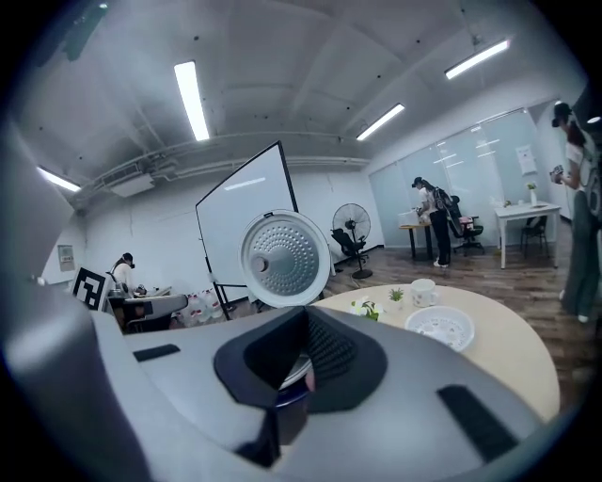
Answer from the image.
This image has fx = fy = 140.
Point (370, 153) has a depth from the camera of 3.81 m.
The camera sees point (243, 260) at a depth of 0.40 m.
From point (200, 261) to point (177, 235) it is 0.75 m.
